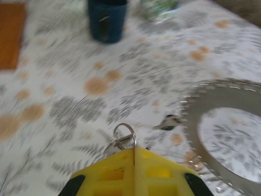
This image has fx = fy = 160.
Query: The surface at (169, 25) or the surface at (246, 159), farther from camera? Reply in plain English.
Result: As for the surface at (169, 25) and the surface at (246, 159), the farther away is the surface at (169, 25).
Query: Estimate the camera's range to the surface at (108, 24). Report lengths in inches. Reply in plain English.
Result: Looking through the camera, the surface at (108, 24) is about 12.2 inches away.
Query: Estimate the distance between the camera and the surface at (166, 106). Report lengths in inches. Reply in plain English.
Result: The range from the camera to the surface at (166, 106) is 11.2 inches.
Query: distance camera the surface at (72, 145)
Report lengths in inches. Reply in plain English.
Result: The z-distance from the camera to the surface at (72, 145) is 8.6 inches.
Query: Of the surface at (206, 70) and the surface at (199, 11), which sits deeper in the scene? Reply in plain English.
Result: For the surface at (206, 70) versus the surface at (199, 11), the deeper object is the surface at (199, 11).
Query: What is the distance between the surface at (199, 11) and the surface at (206, 70), measured point to point, in inches? Reply in plain English.
Result: In the real scene, the surface at (199, 11) and the surface at (206, 70) are separated by 11.9 inches, point to point.
